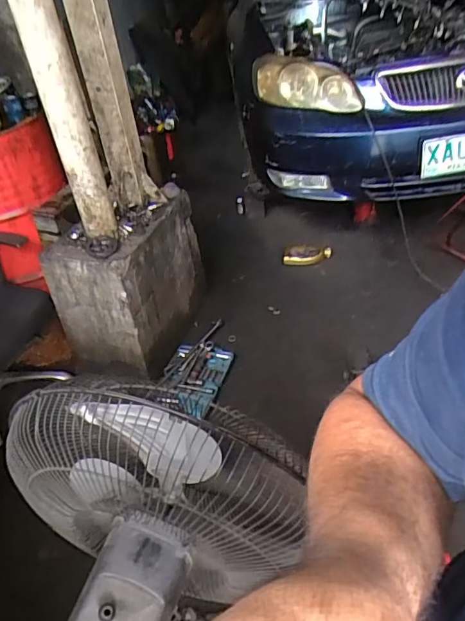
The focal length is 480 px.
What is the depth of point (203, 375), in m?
1.835
